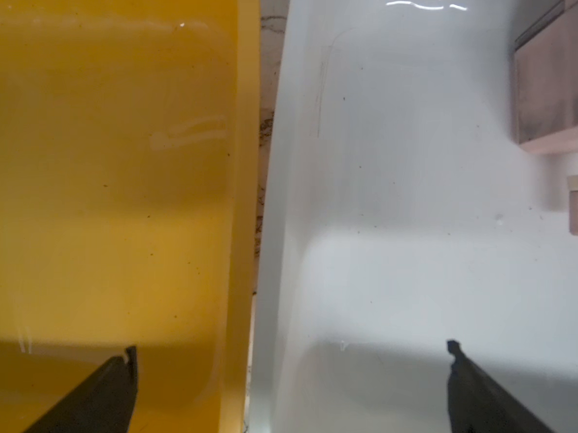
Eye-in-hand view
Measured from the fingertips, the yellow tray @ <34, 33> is 8.3in away.
